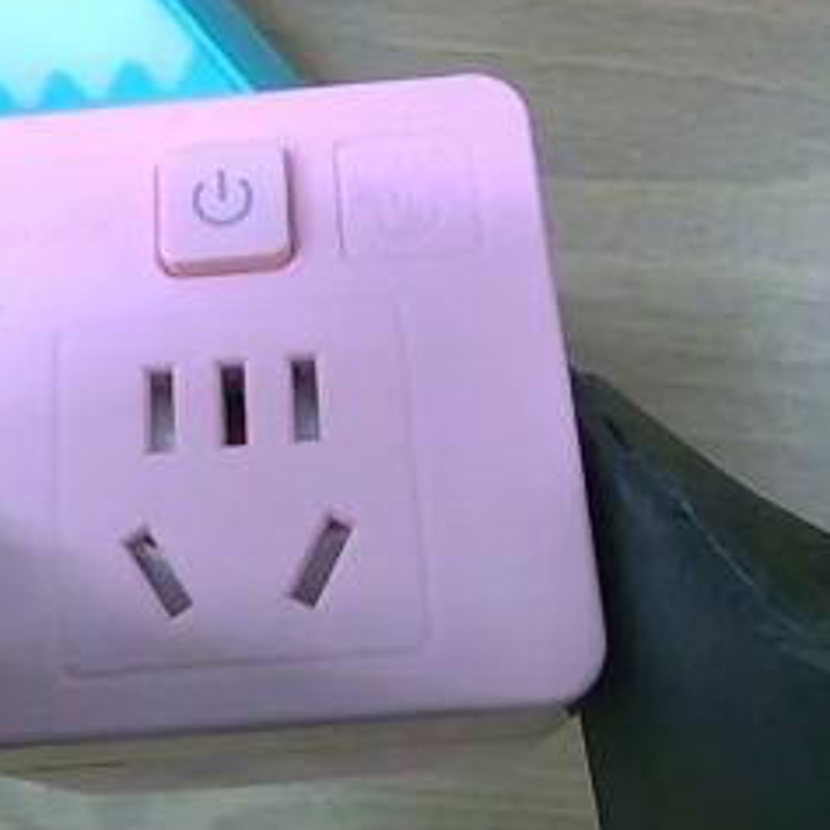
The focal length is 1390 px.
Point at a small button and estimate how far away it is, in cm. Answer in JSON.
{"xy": [222, 194], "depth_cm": 12.6}
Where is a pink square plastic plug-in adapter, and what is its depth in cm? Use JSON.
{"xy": [246, 502], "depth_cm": 11.8}
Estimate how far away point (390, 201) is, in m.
0.126
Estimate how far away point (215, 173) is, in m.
0.127
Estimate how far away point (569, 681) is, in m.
0.114
